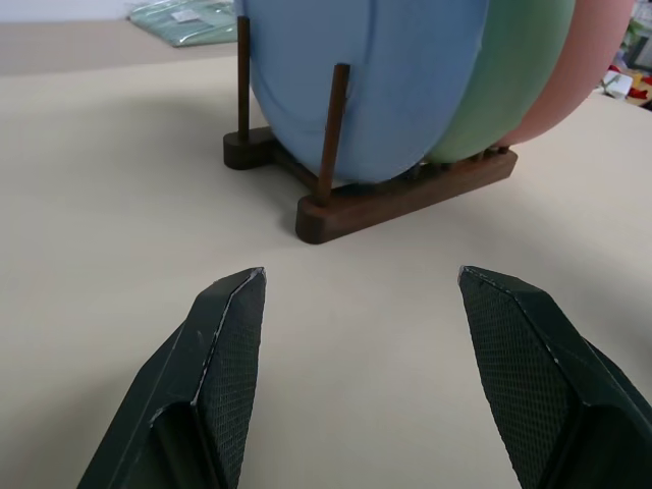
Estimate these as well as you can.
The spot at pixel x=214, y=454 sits 0.063 m from the camera.
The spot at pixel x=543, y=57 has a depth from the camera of 0.184 m.
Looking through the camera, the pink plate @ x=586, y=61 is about 0.230 m away.
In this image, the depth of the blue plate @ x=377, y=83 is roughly 0.180 m.
